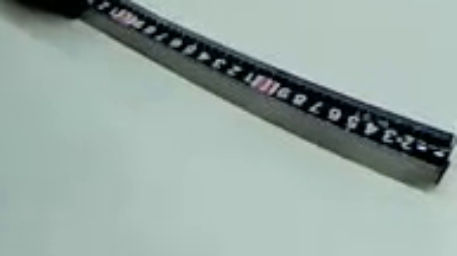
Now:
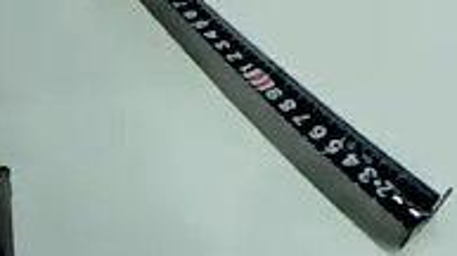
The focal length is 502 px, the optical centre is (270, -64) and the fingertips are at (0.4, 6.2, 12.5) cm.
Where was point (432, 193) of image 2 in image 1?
[446, 134]
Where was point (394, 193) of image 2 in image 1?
[417, 143]
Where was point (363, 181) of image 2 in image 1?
[388, 142]
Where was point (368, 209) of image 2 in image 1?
[397, 163]
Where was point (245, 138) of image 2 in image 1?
[262, 136]
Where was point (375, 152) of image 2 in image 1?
[388, 116]
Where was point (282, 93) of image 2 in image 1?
[291, 91]
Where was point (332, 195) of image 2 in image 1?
[362, 160]
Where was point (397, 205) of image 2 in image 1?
[423, 152]
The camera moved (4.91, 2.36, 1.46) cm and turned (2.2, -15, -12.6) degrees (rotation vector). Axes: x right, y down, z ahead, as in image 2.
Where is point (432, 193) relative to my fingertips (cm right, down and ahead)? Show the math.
Match in image 1: (446, 134)
Lens distortion: significant, but it mostly cancels in the depth
Corrected for the turn = (446, 134) rotated by (-2.2, 15, 12.6) degrees = (556, 239)
Shift in x = 556 - 432 = 124 px
Pixels from centre = 556 - 270 = 286 px
Depth = (focal length * move right - pixels from centre * move ahead) / shift = (502 * 4.91 - 286 * 1.46) / 124 = (2464.82 - 417.56) / 124 = 2047.26 / 124 = 16.5 cm
Right of the camera ~ 6.1 cm
Down from the camera ~ 9.7 cm
From the fingertips = (right, down, depth) - fingertips = (6.1, 9.7, 16.5) - (0.4, 6.2, 12.5) = (5.7, 3.5, 4.0) cm
Between the fingers? no
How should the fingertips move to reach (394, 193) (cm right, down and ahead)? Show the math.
Match in image 1: (417, 143)
Lens distortion: significant, but it mostly cancels in the depth
Corrected for the turn = (417, 143) rotated by (-2.2, 15, 12.6) degrees = (518, 237)
Shift in x = 518 - 394 = 124 px
Pixels from centre = 518 - 270 = 248 px
Depth = (focal length * move right - pixels from centre * move ahead) / shift = (502 * 4.91 - 248 * 1.46) / 124 = (2464.82 - 362.08) / 124 = 2102.74 / 124 = 17.0 cm
Right of the camera ~ 4.7 cm
Down from the camera ~ 9.9 cm
From the fingertips = (right, down, depth) - fingertips = (4.7, 9.9, 17.0) - (0.4, 6.2, 12.5) = (4.3, 3.7, 4.5) cm
Between the fingers? no
